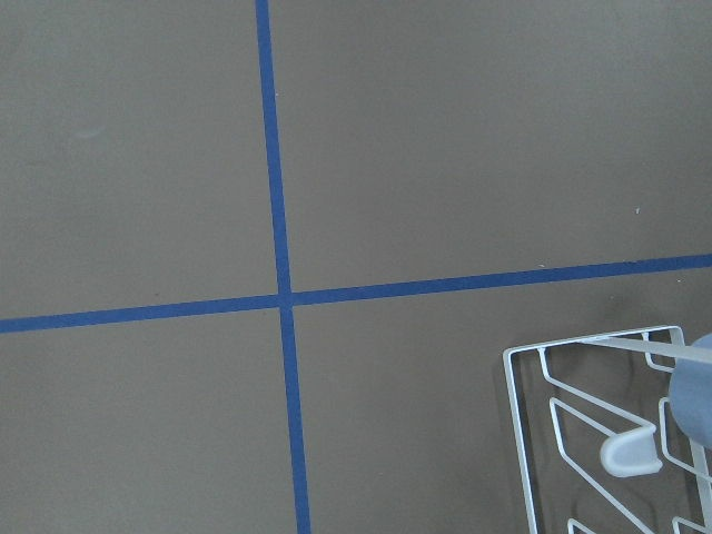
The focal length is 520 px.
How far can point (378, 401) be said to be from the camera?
0.39m

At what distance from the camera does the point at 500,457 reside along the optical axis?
1.269ft

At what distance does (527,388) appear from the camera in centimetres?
39.0

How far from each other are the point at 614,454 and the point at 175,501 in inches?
12.12

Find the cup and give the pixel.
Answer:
(695,384)

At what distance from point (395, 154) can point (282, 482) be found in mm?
264

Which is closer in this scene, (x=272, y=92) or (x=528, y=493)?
(x=528, y=493)

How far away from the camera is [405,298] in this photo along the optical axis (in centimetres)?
39.6

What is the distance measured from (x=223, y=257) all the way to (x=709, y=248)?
37.6 centimetres

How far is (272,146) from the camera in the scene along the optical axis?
0.41m

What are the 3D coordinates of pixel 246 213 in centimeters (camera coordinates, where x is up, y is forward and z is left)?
(4.4, 40.1, 8.5)

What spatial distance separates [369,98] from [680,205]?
0.26m

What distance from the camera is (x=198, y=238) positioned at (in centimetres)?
39.9

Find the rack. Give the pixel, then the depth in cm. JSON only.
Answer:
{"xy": [518, 425], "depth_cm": 38.5}

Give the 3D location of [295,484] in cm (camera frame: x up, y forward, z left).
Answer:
(-16.1, 38.6, 4.5)

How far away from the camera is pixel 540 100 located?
407mm

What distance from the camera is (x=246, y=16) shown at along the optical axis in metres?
0.41
